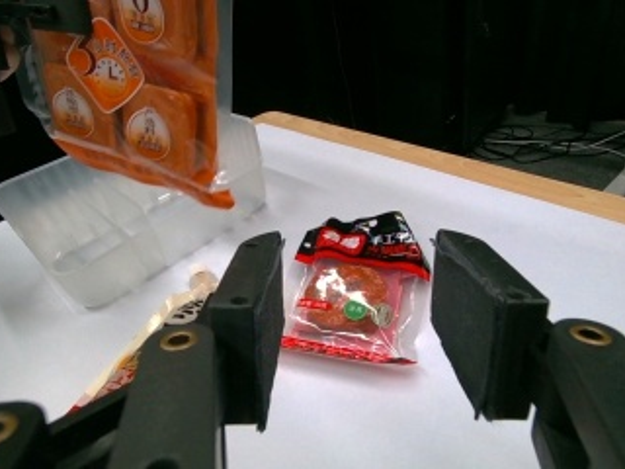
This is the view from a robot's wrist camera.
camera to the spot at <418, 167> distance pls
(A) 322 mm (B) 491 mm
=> (B)
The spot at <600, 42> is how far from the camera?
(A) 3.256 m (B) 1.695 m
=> (B)
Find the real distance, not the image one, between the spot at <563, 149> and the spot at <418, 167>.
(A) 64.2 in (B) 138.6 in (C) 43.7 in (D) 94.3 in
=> (A)
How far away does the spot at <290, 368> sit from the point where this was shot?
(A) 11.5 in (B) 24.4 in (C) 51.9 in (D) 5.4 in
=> (A)
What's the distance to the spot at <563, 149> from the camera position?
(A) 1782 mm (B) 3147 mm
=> (A)
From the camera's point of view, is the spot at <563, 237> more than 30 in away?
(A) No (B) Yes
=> (A)
